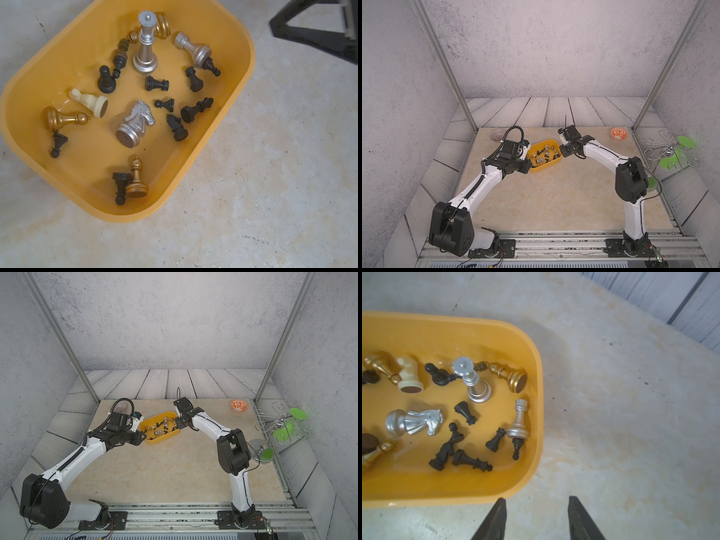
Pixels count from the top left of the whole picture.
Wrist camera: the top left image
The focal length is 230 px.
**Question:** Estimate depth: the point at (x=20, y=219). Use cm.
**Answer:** Looks like 20.8 centimetres.

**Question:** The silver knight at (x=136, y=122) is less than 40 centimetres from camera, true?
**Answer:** Yes

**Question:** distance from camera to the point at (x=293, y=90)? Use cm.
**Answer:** Roughly 34.5 centimetres.

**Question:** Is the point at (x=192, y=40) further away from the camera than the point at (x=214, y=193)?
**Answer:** Yes

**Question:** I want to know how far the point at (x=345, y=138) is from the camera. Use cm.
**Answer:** It's 34.3 centimetres away.

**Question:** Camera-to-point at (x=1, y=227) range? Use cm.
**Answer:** The point at (x=1, y=227) sits about 20.1 centimetres away.

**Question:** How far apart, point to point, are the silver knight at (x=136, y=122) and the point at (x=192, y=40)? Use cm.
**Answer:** They're about 13.6 centimetres apart.

